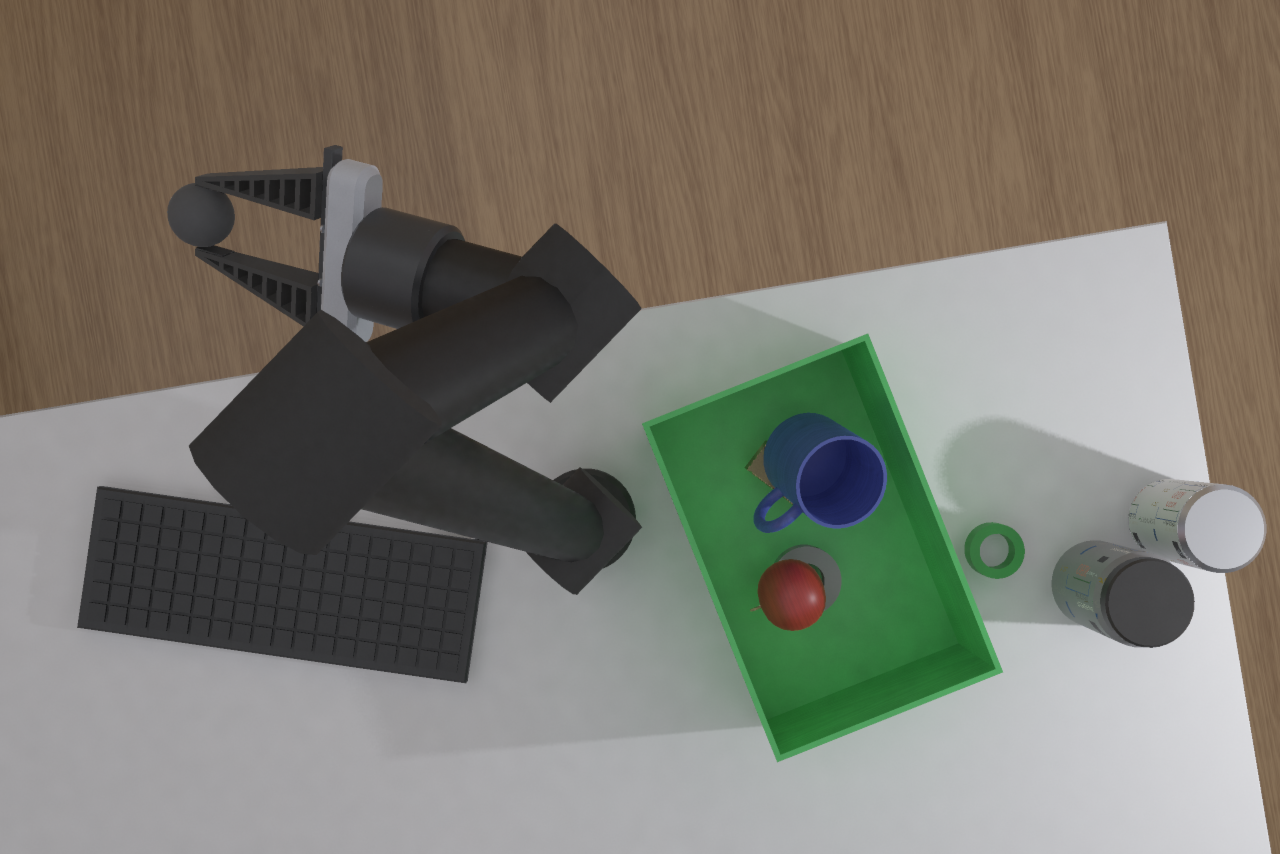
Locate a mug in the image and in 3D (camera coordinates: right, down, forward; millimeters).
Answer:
(827, 476), at (167, 44, 1076)

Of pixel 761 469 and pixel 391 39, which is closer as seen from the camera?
pixel 761 469

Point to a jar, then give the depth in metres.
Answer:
(1123,593), 0.986 metres

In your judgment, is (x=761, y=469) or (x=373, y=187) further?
(x=761, y=469)

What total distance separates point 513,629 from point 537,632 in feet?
0.073

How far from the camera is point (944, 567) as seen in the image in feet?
3.404

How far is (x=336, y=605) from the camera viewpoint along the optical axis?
109.7 cm

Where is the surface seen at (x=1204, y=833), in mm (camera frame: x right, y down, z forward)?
(520, 374, 1115)

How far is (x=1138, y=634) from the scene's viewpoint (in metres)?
0.987

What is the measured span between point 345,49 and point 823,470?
131.2cm

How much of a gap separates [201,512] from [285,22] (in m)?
1.187

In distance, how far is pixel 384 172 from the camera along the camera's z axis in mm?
2002

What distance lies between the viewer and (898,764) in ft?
3.656

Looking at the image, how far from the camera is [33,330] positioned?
2.002m

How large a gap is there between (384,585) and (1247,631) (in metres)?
1.545

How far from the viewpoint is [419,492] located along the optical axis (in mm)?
570

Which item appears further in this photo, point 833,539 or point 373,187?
point 833,539

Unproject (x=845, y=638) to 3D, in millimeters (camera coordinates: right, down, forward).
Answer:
(189, 194, 1111)

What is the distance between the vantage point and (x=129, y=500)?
1.100 meters
